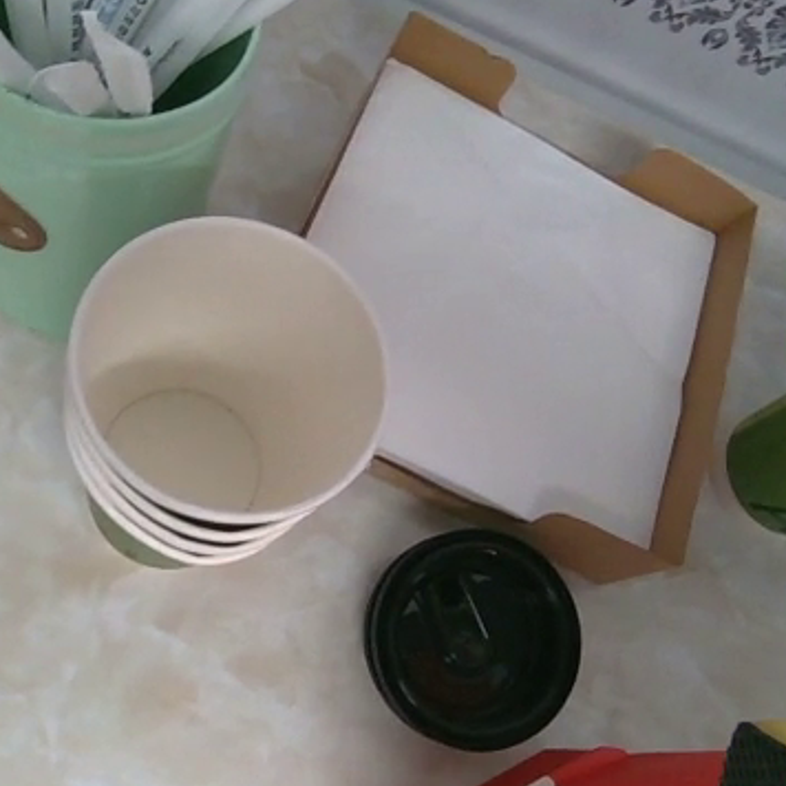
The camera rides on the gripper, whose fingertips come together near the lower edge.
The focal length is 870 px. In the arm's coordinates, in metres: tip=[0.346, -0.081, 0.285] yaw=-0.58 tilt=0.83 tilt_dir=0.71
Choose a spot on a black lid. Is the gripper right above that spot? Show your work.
Black lid: at (471, 617)
Where the gripper would land: (83, 745)
Gap right in the image ~ 0.157 m
Gap up in the image ~ 0.054 m
Image right, in the arm's axes = (cos(yaw), sin(yaw)) = (cos(-0.58), sin(-0.58)) = (0.836, -0.548)
Image up, in the arm's axes = (-sin(yaw), cos(yaw)) = (0.548, 0.836)
Move = gap right * image right + gap up * image up = 0.157 * (0.836, -0.548) + 0.054 * (0.548, 0.836) = (0.161, -0.041) m
New position = tip + move = (0.346, -0.081) + (0.161, -0.041) = (0.507, -0.122) m
Distance to move = sqrt(0.161**2 + (-0.041)**2) = 0.166 m
Lined up (within 0.02 m)? 0.166 >= 0.02, so no
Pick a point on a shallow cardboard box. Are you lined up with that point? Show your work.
Shallow cardboard box: at (466, 69)
Where the gripper would land: (83, 745)
Gap right in the image ~ 0.158 m
Gap up in the image ~ 0.325 m
Image right, in the arm's axes = (cos(yaw), sin(yaw)) = (cos(-0.58), sin(-0.58)) = (0.836, -0.548)
Image up, in the arm's axes = (-sin(yaw), cos(yaw)) = (0.548, 0.836)
Move = gap right * image right + gap up * image up = 0.158 * (0.836, -0.548) + 0.325 * (0.548, 0.836) = (0.310, 0.185) m
New position = tip + move = (0.346, -0.081) + (0.310, 0.185) = (0.656, 0.104) m
Distance to move = sqrt(0.310**2 + 0.185**2) = 0.361 m
Lined up (within 0.02 m)? 0.361 >= 0.02, so no
